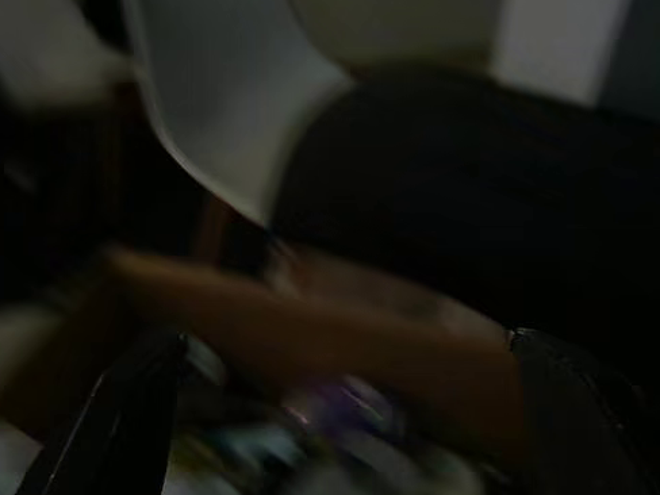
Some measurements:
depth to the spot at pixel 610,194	39.1 centimeters.
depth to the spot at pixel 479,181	42.4 centimeters.
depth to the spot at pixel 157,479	8.8 centimeters.
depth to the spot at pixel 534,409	9.9 centimeters.
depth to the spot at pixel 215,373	48.1 centimeters.
